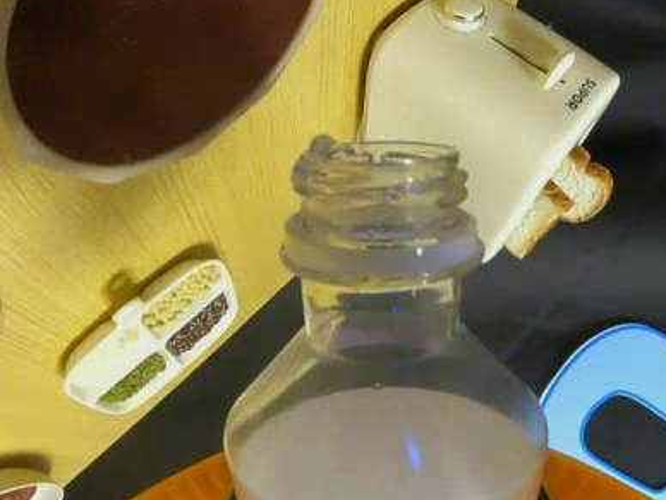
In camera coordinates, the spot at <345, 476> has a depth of 9 centimetres.
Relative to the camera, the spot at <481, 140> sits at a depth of 36 centimetres.
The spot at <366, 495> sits 8 centimetres from the camera.
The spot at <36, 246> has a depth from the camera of 25 centimetres.
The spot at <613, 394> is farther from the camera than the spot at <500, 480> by 54 centimetres.
